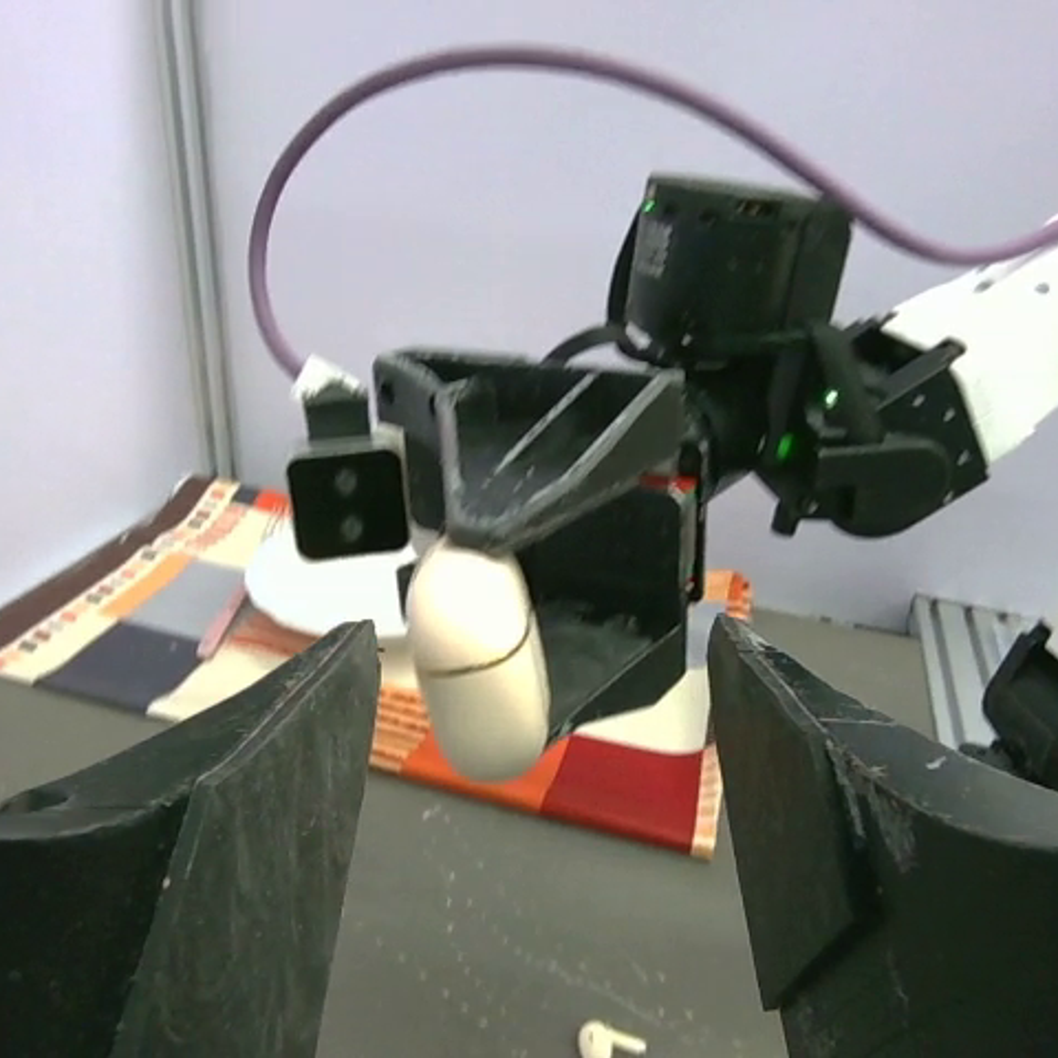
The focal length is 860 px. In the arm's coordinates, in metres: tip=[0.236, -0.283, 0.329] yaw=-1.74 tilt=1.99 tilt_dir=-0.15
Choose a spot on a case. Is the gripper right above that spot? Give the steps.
Case: pixel (474, 662)
Going straight down, the gripper lands at: (536, 702)
Gap right in the picture ≈ -0.011 m
Gap up in the picture ≈ 0.001 m
Picture right, in the arm's axes = (cos(yaw), sin(yaw)) = (cos(-1.74), sin(-1.74)) = (-0.168, -0.986)
Picture up, in the arm's axes = (-sin(yaw), cos(yaw)) = (0.986, -0.168)
Move = gap right · picture right + gap up · picture up = -0.011 · (-0.168, -0.986) + 0.001 · (0.986, -0.168) = (0.003, 0.011) m
Target = tip + move = (0.236, -0.283) + (0.003, 0.011) = (0.239, -0.272) m
Length of the move = √(0.003² + 0.011²) = 0.011 m
Lined up (within 0.02 m)? 0.011 < 0.02, so yes
